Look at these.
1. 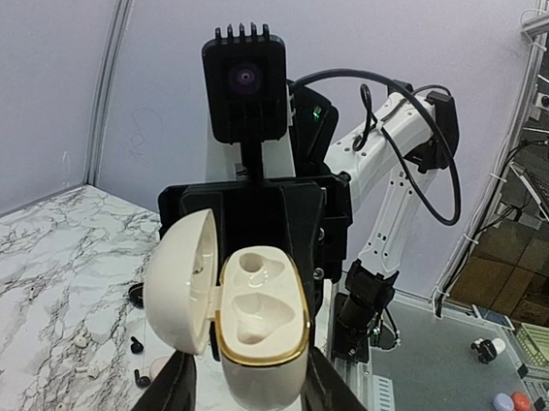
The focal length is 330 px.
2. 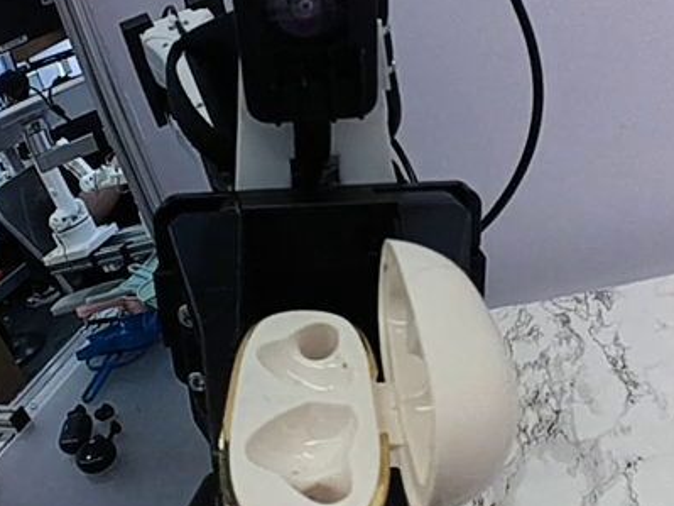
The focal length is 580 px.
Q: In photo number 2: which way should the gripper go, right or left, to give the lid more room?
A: left
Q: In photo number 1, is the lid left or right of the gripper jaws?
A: left
